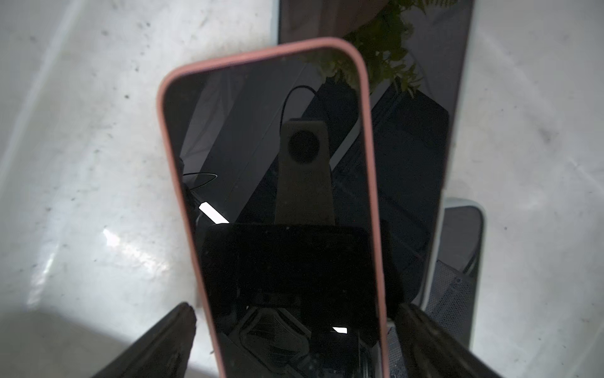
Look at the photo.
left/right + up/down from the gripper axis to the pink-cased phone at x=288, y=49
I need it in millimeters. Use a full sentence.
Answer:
To center the pink-cased phone at x=288, y=49 on the tool axis, the gripper moves 4mm left and 97mm up.
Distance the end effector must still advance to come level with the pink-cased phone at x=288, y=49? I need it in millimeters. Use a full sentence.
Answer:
Depth-wise, along the approach, the pink-cased phone at x=288, y=49 lies in front of the fingers by 34mm.
